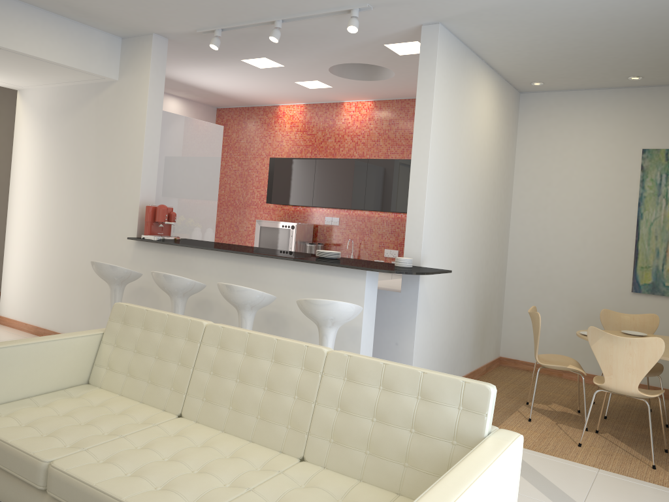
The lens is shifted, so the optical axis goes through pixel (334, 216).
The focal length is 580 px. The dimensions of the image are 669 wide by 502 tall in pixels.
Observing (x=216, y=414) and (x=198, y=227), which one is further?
(x=198, y=227)

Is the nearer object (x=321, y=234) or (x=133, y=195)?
(x=133, y=195)

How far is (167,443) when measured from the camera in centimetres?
266

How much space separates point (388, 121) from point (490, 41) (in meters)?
2.72

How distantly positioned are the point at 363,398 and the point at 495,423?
2.59 meters

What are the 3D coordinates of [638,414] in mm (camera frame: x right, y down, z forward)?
(2751, 1789, 5232)

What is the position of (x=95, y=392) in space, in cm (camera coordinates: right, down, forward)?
(-136, 100, 328)

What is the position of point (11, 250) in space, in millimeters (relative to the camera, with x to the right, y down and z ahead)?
(-3769, 387, 6747)

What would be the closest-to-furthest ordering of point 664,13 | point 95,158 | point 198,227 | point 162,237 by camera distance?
point 664,13 < point 162,237 < point 95,158 < point 198,227

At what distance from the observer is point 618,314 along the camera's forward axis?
5460 millimetres

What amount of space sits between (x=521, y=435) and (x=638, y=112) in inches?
195

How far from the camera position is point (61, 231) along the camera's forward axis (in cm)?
625

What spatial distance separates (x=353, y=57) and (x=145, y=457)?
14.5ft

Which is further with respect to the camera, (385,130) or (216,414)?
(385,130)

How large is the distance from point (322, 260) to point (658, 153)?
3876 mm

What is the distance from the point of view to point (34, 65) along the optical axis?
548cm

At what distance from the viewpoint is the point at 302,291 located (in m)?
4.51

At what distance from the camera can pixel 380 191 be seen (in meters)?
7.31

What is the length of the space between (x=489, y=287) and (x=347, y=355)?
3.93 meters

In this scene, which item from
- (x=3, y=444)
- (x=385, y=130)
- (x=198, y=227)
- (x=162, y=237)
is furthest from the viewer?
(x=385, y=130)

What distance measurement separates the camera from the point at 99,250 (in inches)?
231

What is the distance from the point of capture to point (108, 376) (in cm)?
336

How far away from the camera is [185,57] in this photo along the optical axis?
6426 millimetres
